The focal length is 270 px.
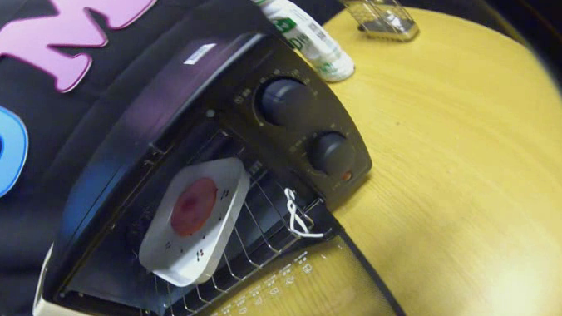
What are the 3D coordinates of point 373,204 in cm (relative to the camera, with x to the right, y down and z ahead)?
(9.6, 4.7, 26.5)

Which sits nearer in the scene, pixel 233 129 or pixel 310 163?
pixel 233 129

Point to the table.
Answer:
(460, 188)

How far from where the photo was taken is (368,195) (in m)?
0.275

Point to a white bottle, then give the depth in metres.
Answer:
(303,37), 0.359 metres

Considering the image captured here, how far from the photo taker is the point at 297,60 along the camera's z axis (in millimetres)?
174

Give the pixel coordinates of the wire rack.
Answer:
(255, 242)

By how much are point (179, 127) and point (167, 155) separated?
22 millimetres

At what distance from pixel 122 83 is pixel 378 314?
670 millimetres

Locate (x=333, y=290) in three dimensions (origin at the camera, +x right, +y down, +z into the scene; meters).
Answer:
(0.056, 0.133, 0.222)

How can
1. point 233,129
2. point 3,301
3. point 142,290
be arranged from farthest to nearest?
point 3,301 → point 142,290 → point 233,129

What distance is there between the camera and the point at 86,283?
0.637 ft

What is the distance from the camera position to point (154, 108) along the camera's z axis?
7.69 inches

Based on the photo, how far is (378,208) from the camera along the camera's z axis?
0.846ft

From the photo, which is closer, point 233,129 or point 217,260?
point 233,129

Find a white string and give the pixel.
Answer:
(296, 219)

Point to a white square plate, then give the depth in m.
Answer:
(194,226), 0.260 m

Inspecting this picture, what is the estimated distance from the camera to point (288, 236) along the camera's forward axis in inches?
8.97

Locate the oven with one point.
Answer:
[194, 162]

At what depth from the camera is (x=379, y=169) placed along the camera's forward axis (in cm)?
28.8

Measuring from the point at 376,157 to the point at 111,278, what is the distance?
342 millimetres

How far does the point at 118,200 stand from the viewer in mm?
154

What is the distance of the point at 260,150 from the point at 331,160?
5.8 centimetres
